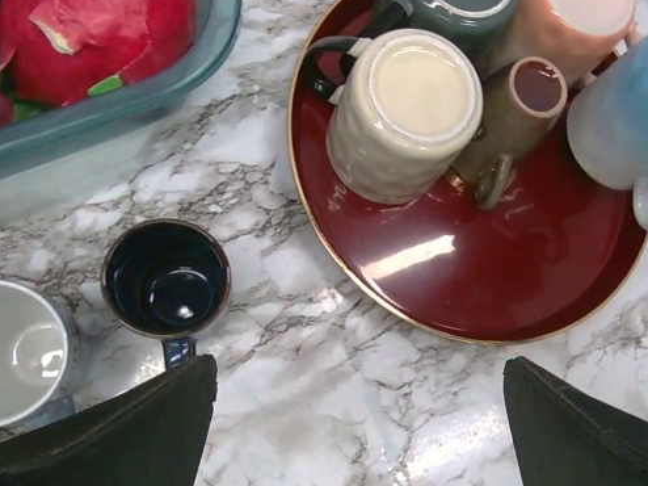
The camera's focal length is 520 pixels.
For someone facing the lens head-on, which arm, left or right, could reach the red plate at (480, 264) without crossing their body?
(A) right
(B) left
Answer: (B) left
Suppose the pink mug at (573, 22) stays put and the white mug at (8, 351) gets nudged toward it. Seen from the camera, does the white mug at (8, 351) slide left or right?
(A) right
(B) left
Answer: (A) right
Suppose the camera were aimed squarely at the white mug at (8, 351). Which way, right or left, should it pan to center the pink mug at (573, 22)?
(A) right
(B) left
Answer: (A) right
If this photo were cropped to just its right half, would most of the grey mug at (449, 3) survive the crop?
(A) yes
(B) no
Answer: (A) yes
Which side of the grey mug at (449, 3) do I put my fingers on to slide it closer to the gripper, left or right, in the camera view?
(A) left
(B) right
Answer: (B) right
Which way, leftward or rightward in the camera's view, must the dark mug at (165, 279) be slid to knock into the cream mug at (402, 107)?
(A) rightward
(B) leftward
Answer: (A) rightward
